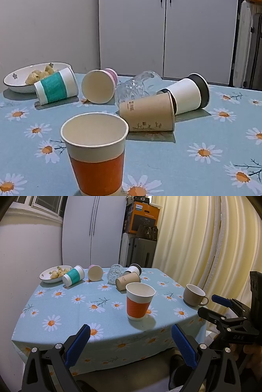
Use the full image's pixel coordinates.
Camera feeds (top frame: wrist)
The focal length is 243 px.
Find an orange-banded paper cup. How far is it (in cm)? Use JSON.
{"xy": [97, 159], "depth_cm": 24.0}
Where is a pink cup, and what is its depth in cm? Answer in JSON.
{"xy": [99, 86], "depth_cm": 50.8}
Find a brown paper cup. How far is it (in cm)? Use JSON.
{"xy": [149, 116], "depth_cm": 39.1}
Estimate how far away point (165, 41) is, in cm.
166.3
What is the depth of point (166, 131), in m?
0.432
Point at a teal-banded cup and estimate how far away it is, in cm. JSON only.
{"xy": [56, 86], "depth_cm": 49.9}
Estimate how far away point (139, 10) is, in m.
1.574
